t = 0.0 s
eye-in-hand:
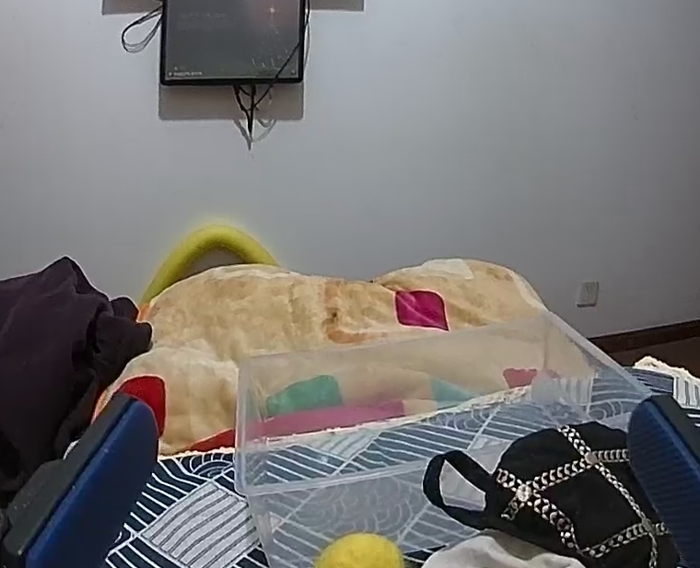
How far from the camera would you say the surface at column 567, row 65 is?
Roughly 5.5 feet from the viewpoint.
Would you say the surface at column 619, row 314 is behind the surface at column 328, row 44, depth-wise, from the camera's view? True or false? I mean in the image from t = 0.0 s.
true
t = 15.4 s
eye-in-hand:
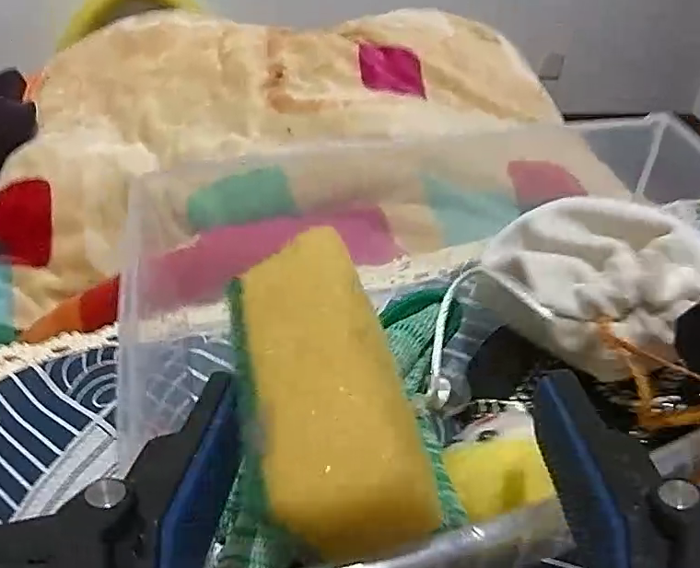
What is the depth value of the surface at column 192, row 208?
It's roughly 0.7 feet from the lens.
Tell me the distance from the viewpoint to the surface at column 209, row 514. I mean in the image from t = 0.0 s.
I'd say 1.2 feet.
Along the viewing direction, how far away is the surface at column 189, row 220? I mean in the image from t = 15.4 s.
Around 0.7 feet.
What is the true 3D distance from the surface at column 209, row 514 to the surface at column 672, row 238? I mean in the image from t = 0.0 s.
7.0 feet or so.
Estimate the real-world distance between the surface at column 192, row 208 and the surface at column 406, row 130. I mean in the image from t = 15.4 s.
That's roughly 1.3 feet.
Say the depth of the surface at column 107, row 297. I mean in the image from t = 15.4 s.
1.1 feet, roughly.
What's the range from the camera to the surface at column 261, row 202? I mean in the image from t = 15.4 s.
0.7 feet.
